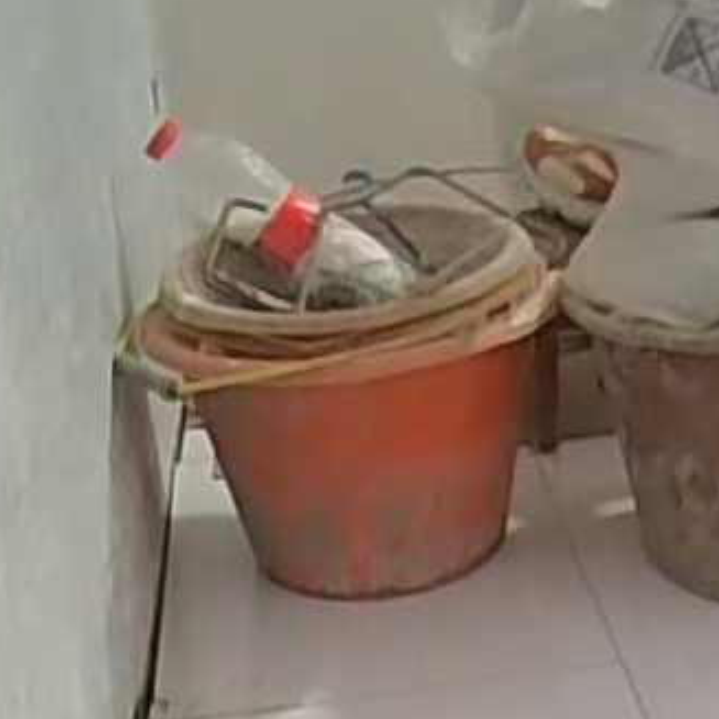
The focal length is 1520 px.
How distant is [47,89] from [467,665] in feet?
1.474

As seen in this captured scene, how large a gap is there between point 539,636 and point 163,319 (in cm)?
33.4

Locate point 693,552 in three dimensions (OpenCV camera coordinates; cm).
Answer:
(22.7, 13.1, 102.4)

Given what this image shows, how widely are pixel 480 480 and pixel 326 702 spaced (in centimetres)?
20.0

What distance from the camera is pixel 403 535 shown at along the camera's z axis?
1073 millimetres

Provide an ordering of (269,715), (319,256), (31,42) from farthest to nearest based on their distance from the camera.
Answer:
(319,256), (269,715), (31,42)

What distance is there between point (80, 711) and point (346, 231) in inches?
19.71

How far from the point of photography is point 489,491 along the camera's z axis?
108.8cm

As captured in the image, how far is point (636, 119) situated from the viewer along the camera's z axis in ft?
3.042

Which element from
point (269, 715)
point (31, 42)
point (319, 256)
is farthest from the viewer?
point (319, 256)

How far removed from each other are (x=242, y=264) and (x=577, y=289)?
0.879 ft

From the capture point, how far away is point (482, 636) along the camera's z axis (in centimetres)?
101.9

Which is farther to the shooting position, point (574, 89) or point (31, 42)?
point (574, 89)

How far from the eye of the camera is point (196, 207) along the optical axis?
1188 mm

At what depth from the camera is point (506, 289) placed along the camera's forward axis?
1045 mm

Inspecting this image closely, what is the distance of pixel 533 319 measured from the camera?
1.041m

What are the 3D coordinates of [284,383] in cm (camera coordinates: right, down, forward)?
(-4.8, 1.6, 98.6)

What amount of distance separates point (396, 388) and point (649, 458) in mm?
185

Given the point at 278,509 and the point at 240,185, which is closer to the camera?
the point at 278,509

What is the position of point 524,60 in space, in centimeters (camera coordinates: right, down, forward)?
(10.7, -19.4, 98.7)

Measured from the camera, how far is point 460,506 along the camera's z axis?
1.079 m

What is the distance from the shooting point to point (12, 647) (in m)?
0.646

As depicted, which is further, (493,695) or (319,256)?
(319,256)
